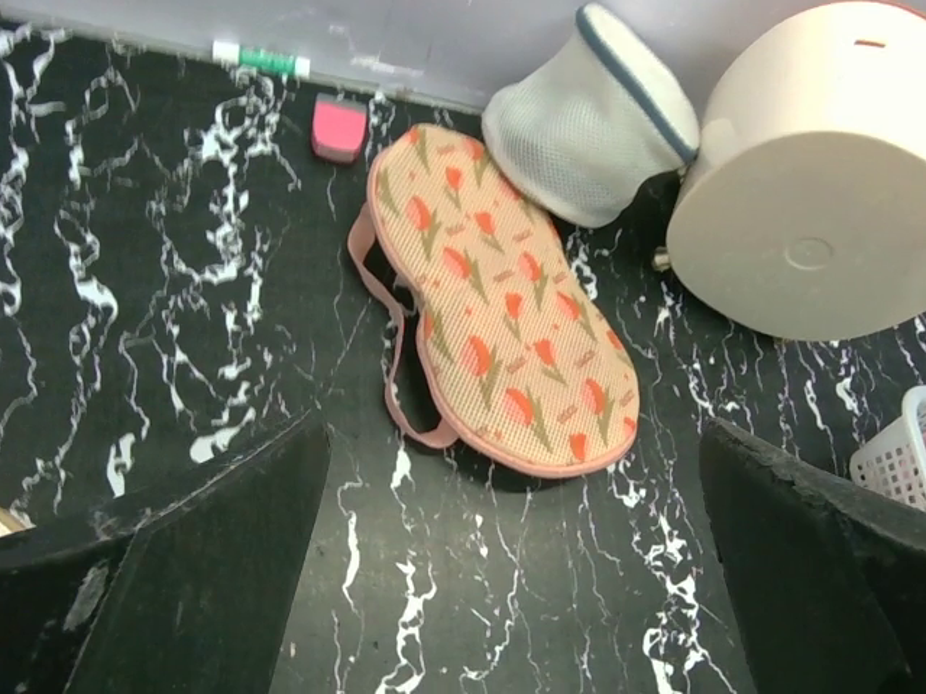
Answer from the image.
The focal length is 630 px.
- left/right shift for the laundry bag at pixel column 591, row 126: Right: 57 mm.
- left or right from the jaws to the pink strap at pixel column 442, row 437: Left.
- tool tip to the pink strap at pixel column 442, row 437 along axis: 160 mm.
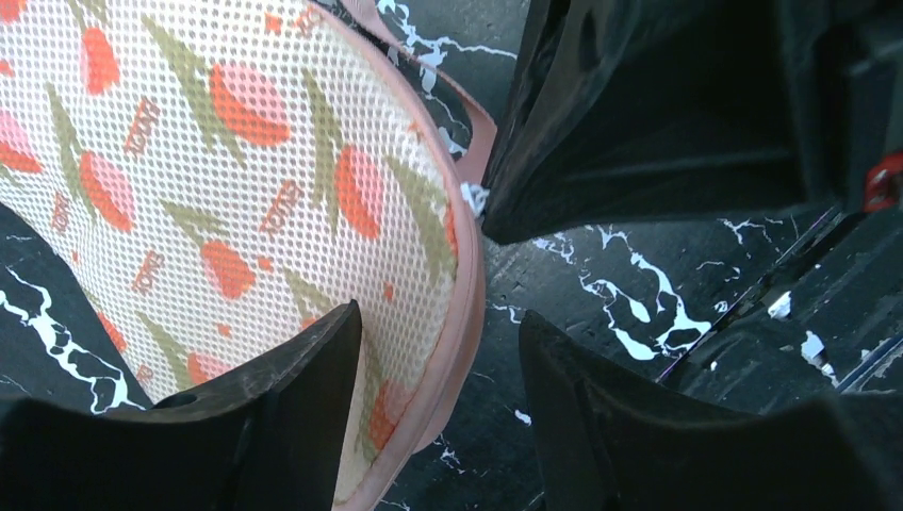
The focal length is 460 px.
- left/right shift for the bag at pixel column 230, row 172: Left: 69 mm.
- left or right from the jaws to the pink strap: Right.
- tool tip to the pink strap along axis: 89 mm.
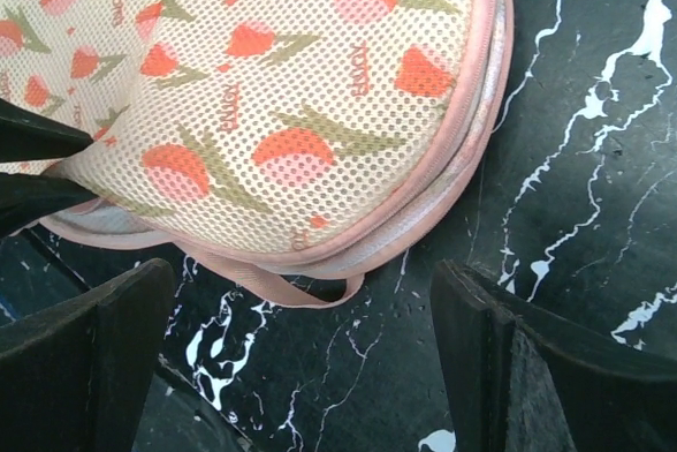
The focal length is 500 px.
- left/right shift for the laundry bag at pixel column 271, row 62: Left: 13 mm.
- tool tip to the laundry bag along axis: 90 mm.
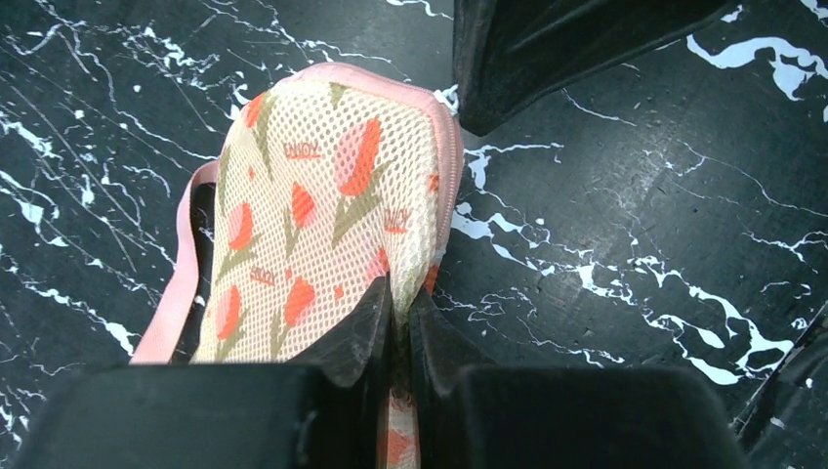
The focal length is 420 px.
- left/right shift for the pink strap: Left: 164 mm.
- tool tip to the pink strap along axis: 40 mm.
